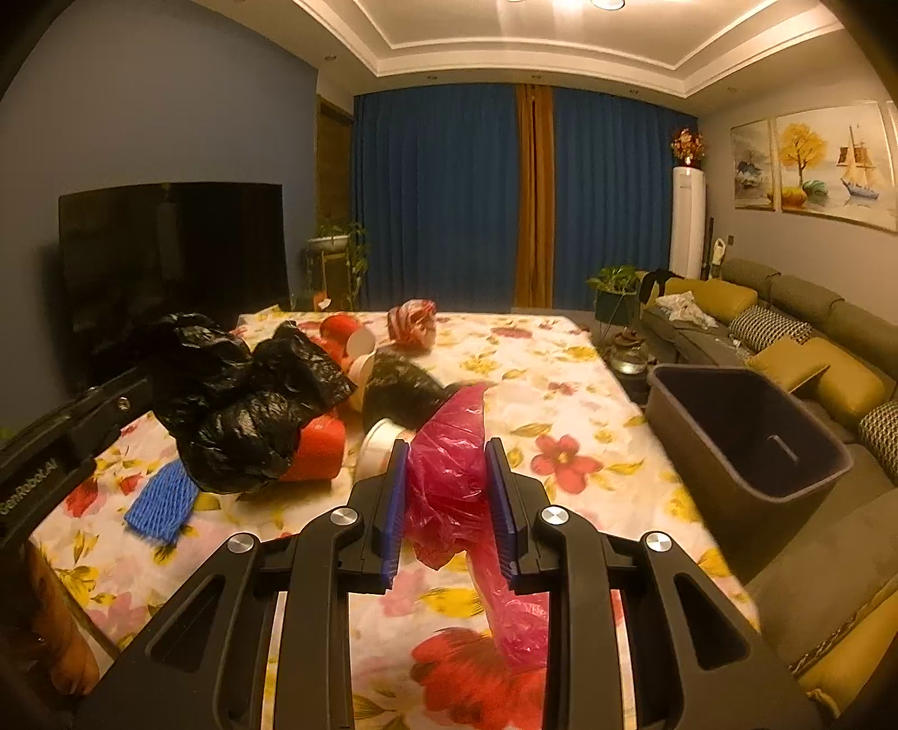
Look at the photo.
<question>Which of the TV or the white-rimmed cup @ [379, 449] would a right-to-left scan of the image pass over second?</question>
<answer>the TV</answer>
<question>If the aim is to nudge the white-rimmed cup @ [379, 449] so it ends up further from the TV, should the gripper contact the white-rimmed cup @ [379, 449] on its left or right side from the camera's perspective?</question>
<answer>left</answer>
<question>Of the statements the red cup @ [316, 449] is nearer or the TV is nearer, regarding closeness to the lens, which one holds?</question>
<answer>the red cup is nearer</answer>
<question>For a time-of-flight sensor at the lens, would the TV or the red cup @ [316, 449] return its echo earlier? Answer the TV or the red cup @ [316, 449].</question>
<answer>the red cup</answer>
